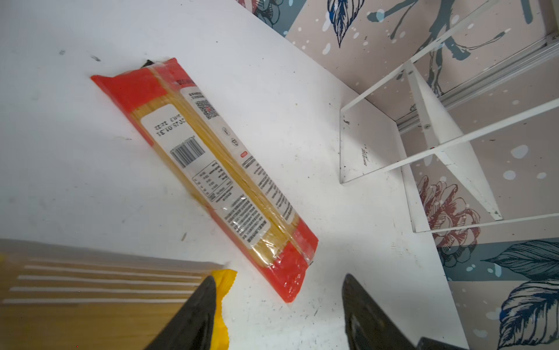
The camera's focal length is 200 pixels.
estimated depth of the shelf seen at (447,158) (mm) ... 283
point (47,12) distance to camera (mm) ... 190
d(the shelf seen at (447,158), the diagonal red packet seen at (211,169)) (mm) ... 323
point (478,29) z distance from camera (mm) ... 493
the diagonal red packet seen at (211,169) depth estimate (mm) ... 208
